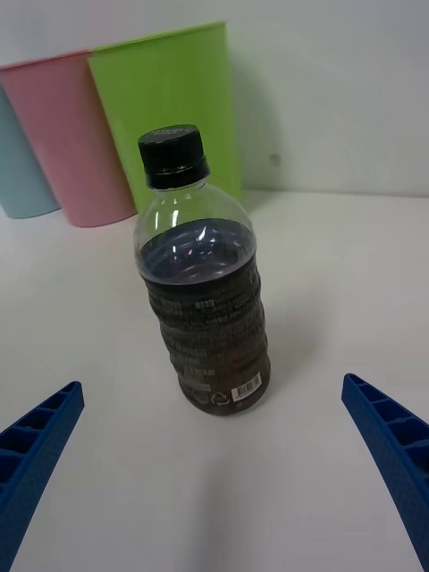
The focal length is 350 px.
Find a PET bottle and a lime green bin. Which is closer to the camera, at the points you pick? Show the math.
PET bottle: pixel (203, 286), depth ≈ 17.8 cm
Lime green bin: pixel (171, 117), depth ≈ 36.8 cm
Compare the depths: 17.8 < 36.8
Answer: PET bottle
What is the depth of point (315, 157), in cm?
48.3
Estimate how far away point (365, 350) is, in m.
0.271
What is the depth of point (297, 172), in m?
0.509
